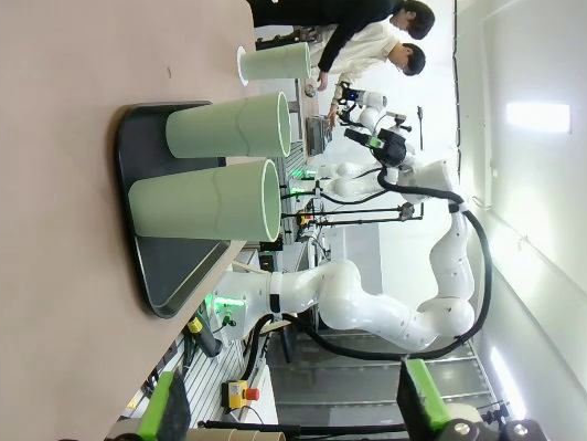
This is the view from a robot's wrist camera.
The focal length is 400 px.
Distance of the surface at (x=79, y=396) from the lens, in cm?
about 30.5cm
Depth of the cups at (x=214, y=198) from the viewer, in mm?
about 385mm
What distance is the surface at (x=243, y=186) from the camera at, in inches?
about 14.9in
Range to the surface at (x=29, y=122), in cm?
about 26.6cm
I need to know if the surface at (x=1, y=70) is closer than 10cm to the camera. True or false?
false
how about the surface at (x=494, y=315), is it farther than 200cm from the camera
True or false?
true
